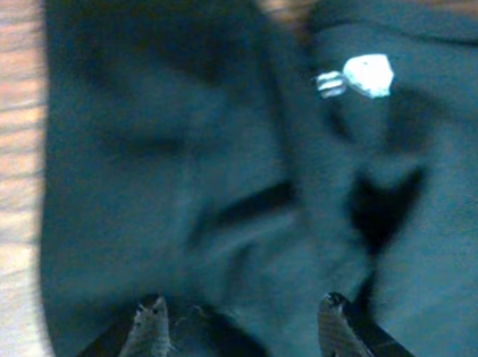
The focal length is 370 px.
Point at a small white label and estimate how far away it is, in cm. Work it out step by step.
Pixel: (367, 69)
Edges: (346, 76), (393, 76)
Size in the image = 393 - 346 = 47 px
Physical size ≈ 2.0 cm
Depth = focal length * physical size / size in the image = 370 * 2.0 / 47 = 15.7 cm
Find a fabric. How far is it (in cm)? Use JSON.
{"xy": [248, 196], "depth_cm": 17.5}
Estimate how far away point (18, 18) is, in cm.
14.5
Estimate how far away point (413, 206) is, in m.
0.160
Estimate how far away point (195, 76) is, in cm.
16.0
